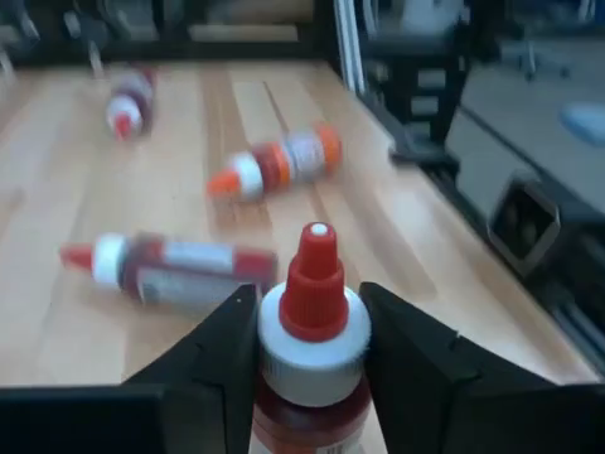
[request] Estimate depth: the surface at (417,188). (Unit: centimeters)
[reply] 34.5 centimetres.
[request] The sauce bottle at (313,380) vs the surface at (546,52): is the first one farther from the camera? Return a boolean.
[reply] False
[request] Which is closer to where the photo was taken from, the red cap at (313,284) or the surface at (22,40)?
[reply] The red cap at (313,284).
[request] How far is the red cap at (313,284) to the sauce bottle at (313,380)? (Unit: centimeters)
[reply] 2.3 centimetres.
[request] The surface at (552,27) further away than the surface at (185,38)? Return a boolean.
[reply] True
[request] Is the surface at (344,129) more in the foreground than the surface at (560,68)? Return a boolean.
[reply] True
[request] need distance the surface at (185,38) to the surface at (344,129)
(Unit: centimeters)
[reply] 28.8 centimetres.
